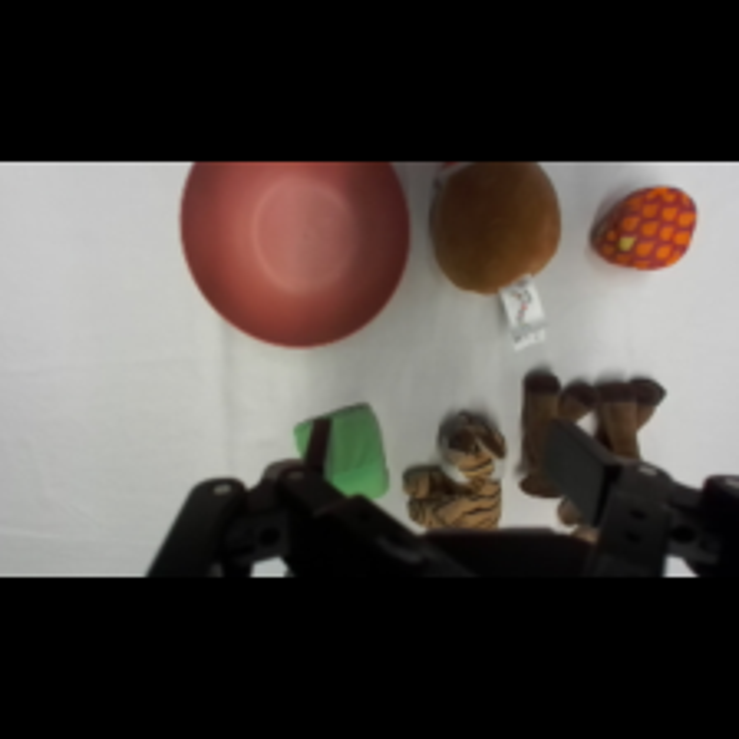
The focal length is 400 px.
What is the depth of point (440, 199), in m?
0.31
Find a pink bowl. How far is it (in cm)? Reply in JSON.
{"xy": [295, 249], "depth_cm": 36.1}
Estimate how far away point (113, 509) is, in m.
0.45
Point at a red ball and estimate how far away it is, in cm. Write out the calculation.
Location: (644, 229)
Endpoints: (643, 189), (643, 268)
Size in pixels = 268 - 189 = 79 px
Real size ≈ 6.0 cm
Distance from the camera = focal length * real size / size in pixels = 400 * 6.0 / 79 = 30.4 cm
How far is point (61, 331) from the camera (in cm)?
39.1
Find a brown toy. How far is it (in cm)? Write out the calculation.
Location: (496, 225)
Endpoints: (430, 227), (559, 227)
Size in pixels = 559 - 430 = 129 px
Real size ≈ 9.3 cm
Distance from the camera = focal length * real size / size in pixels = 400 * 9.3 / 129 = 28.8 cm
